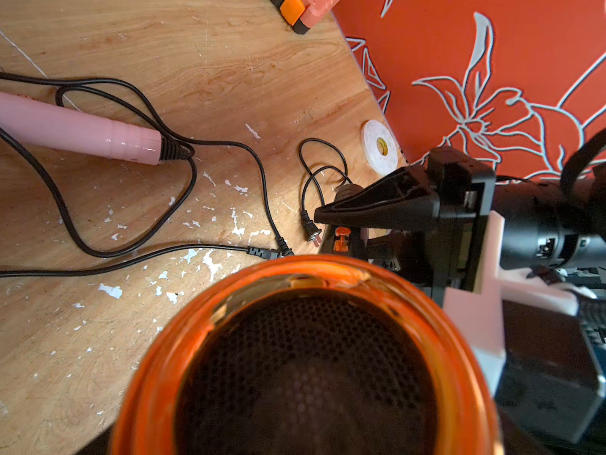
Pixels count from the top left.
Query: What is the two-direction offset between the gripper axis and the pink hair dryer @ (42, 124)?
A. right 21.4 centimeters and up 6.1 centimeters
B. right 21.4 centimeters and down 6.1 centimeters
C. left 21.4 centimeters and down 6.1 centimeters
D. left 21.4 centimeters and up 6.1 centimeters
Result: D
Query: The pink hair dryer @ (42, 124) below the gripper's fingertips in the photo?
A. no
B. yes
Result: A
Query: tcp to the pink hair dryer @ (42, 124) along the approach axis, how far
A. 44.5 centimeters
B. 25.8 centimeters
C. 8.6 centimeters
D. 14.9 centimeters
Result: D
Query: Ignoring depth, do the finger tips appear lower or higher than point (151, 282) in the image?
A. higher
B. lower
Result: B
